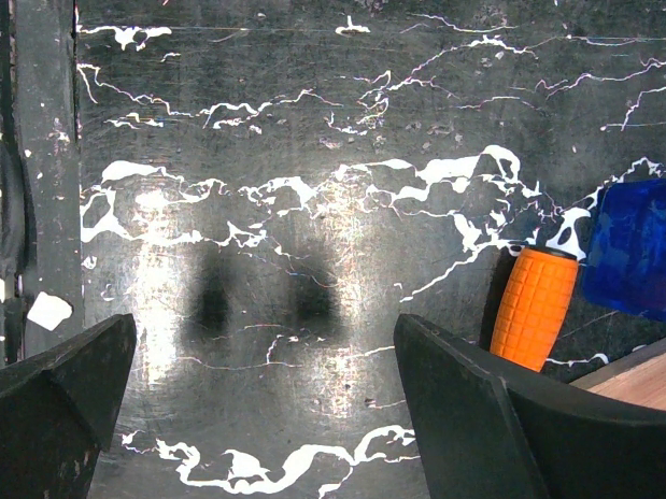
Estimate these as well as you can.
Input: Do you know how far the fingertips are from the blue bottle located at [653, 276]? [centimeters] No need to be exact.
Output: 17
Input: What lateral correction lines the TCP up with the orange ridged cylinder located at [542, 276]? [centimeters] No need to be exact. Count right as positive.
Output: 12
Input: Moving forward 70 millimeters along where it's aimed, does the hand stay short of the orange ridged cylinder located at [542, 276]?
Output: no
